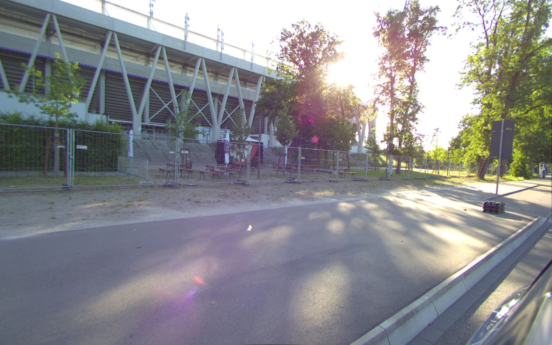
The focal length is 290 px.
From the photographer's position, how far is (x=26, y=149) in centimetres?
1306

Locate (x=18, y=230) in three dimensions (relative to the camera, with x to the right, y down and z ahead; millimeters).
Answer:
(-4282, 994, 4820)

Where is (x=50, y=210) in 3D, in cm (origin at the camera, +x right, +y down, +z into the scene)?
(-489, 88, 628)

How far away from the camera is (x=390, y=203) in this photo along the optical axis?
9890 mm

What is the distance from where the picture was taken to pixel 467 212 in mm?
8483

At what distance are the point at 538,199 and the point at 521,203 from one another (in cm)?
293

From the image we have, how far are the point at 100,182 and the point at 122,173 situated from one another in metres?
4.00

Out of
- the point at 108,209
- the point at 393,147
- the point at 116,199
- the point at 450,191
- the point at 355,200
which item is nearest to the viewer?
the point at 108,209

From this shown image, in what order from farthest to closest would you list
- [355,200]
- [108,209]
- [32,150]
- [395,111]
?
[395,111], [32,150], [355,200], [108,209]

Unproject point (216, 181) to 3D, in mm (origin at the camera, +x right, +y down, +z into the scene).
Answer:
(-2840, 616, 14514)

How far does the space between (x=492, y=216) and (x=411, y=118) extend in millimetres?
28770

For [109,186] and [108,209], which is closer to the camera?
[108,209]

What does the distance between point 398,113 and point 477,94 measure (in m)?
9.24

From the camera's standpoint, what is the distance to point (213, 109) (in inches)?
2344

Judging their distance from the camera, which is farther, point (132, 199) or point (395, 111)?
point (395, 111)

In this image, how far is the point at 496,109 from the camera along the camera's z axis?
27.7 m

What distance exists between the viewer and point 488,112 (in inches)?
1118

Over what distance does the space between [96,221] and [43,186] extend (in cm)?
649

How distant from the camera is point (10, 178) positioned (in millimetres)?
11390

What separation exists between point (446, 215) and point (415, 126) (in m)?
29.4

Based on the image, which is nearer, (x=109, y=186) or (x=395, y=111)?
(x=109, y=186)

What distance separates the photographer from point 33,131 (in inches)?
522

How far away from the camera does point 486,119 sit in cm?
3329
